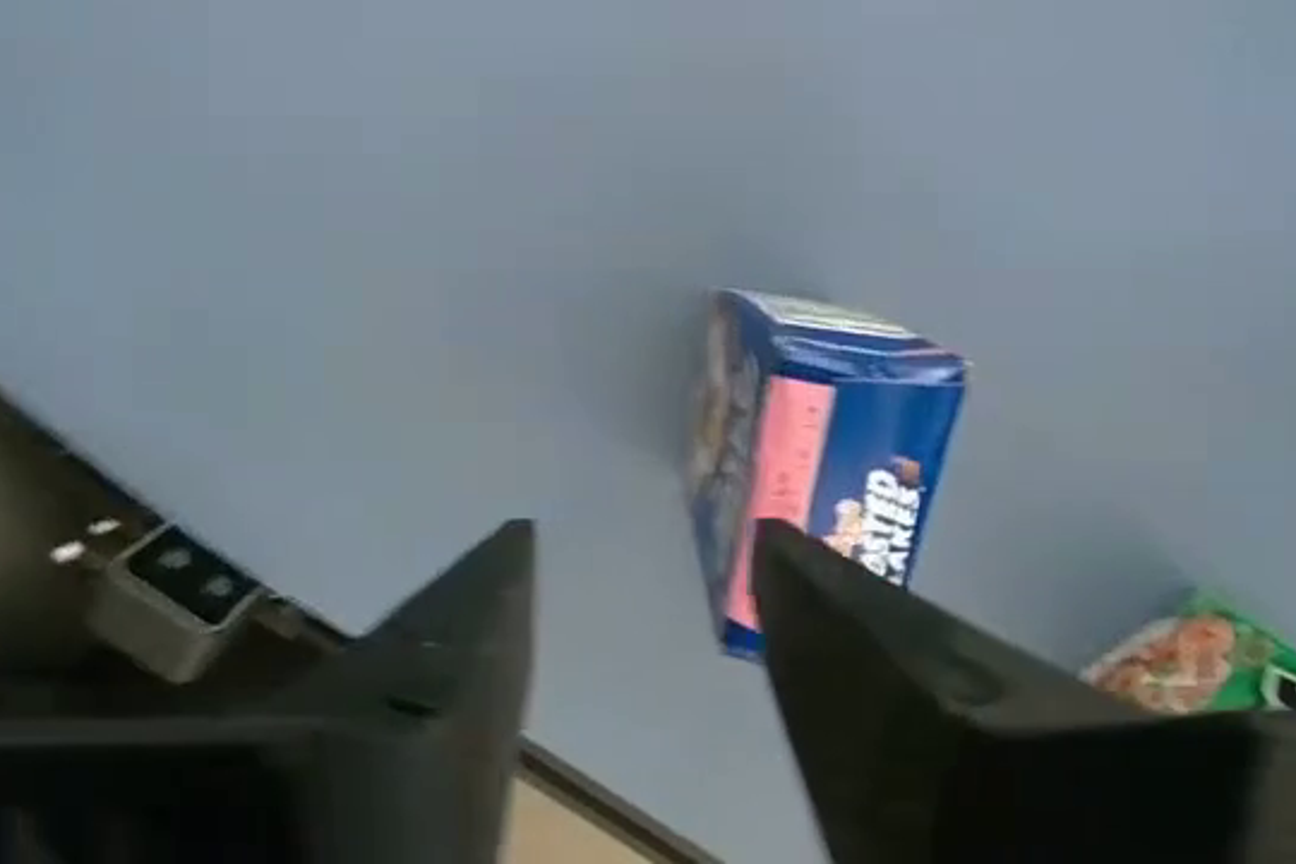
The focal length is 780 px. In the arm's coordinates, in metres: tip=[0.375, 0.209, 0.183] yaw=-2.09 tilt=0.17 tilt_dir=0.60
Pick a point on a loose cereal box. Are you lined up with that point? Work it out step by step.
Loose cereal box: at (822, 469)
Spot straight below the gripper: (697, 342)
Offset right in the image: about 0.029 m
Offset up in the image: about -0.004 m
Image right, in the arm's axes = (cos(yaw), sin(yaw)) = (cos(-2.09), sin(-2.09)) = (-0.496, -0.868)
Image up, in the arm's axes = (-sin(yaw), cos(yaw)) = (0.868, -0.496)
Move = offset right * image right + offset up * image up = 0.029 * (-0.496, -0.868) + (-0.004) * (0.868, -0.496) = (-0.018, -0.023) m
New position = tip + move = (0.375, 0.209) + (-0.018, -0.023) = (0.357, 0.186) m
Distance to move = sqrt((-0.018)^2 + (-0.023)^2) = 0.029 m
Lined up (within 0.02 m)? 0.029 >= 0.02, so no
